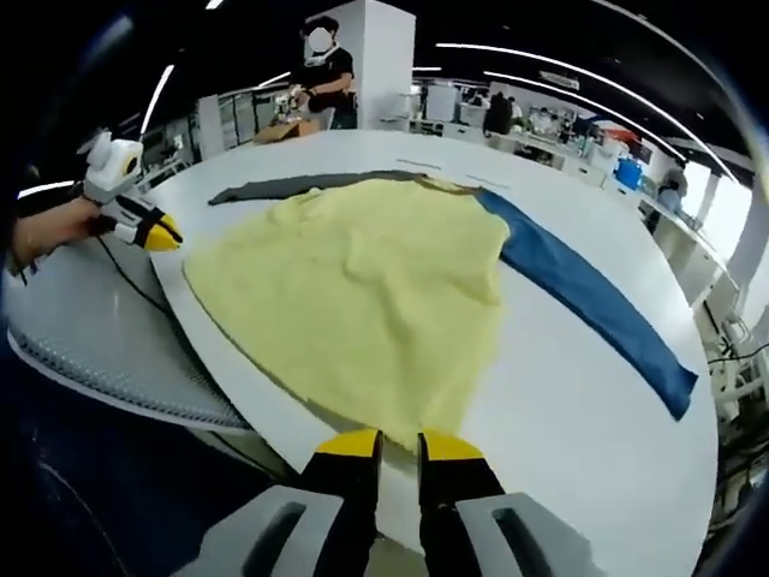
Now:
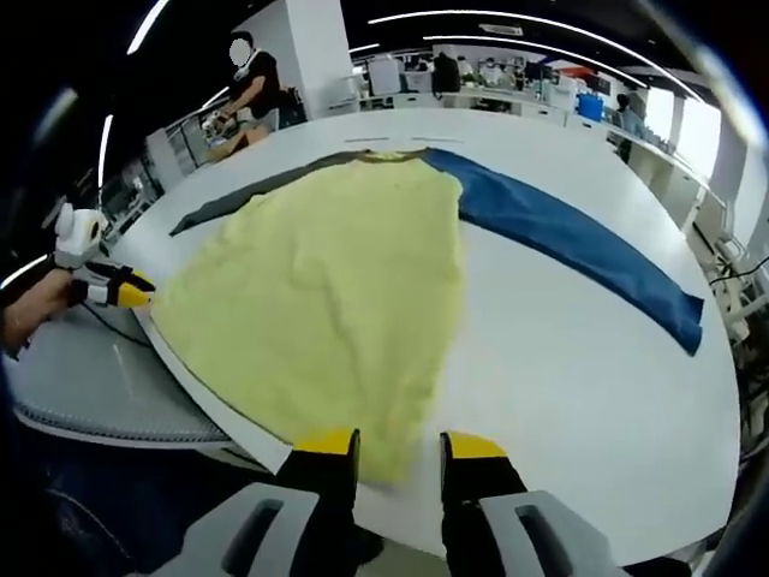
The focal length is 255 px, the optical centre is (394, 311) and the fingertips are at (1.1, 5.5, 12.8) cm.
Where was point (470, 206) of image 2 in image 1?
[511, 250]
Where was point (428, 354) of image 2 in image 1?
[464, 371]
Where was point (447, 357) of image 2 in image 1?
[479, 380]
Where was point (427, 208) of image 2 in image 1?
[475, 243]
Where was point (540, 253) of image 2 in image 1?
[562, 304]
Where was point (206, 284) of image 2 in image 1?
[250, 257]
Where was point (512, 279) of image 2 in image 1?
[538, 323]
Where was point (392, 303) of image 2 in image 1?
[437, 321]
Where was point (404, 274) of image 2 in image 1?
[450, 298]
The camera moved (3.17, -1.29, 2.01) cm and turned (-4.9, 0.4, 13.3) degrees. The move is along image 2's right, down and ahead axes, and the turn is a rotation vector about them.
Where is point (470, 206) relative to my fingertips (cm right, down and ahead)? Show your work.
Same point in image 1: (511, 250)
Lens distortion: too large to triangulate
Estimated depth: about 23.9 cm
Right of the camera: about 7.8 cm
Down from the camera: about -10.8 cm
From the fingertips = (right, down, depth) - fingertips = (7.8, -10.8, 23.9) - (1.1, 5.5, 12.8) = (6.7, -16.3, 11.1) cm
Between the fingers? no
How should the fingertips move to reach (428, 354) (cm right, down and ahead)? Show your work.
Same point in image 1: (464, 371)
Lens distortion: too large to triangulate
Estimated depth: about 14.8 cm
Right of the camera = (x - centre x) * depth / focal length = (428 - 394) * 14.8 / 255 = 2.0 cm
Down from the camera = (y - centre y) * depth / focal length = (354 - 311) * 14.8 / 255 = 2.5 cm
From the fingertips = (right, down, depth) - fingertips = (2.0, 2.5, 14.8) - (1.1, 5.5, 12.8) = (0.9, -3.0, 2.0) cm
Between the fingers? no
